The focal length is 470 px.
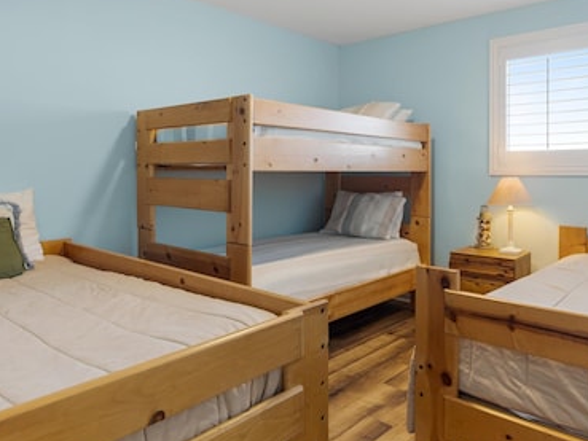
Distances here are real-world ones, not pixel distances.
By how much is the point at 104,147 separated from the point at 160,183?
0.42 meters

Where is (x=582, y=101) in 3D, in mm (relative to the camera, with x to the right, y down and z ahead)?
(1932, -804, 3067)

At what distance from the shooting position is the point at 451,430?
5.79 ft

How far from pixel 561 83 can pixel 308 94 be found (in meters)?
1.97

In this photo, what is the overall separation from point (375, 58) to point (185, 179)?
2357mm

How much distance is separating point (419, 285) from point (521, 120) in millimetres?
2144

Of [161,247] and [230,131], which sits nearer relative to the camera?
[230,131]

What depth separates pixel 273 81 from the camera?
12.3 feet

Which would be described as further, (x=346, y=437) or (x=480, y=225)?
(x=480, y=225)

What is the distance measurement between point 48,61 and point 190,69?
3.01 feet

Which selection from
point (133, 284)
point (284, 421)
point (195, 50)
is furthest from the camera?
point (195, 50)

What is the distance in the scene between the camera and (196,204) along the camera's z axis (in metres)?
2.49

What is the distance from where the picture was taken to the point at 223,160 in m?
2.32

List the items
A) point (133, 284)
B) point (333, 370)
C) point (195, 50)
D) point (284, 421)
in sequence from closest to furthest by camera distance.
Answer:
point (284, 421) < point (133, 284) < point (333, 370) < point (195, 50)

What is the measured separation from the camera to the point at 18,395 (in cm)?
102

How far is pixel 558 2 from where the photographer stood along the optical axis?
3.11 m

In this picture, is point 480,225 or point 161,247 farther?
point 480,225

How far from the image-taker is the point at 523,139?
333 centimetres

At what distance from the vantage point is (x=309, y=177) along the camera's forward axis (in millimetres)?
4121

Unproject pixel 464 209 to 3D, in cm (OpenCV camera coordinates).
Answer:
(133, -10, 365)

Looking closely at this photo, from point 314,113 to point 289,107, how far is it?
21cm

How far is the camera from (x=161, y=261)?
2823 mm

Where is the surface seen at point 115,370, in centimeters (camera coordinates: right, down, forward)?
(-42, 35, 115)
